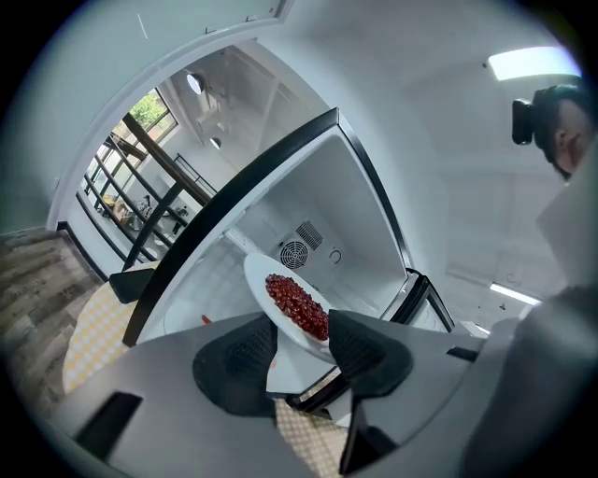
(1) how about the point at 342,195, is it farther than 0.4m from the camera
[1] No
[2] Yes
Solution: 1
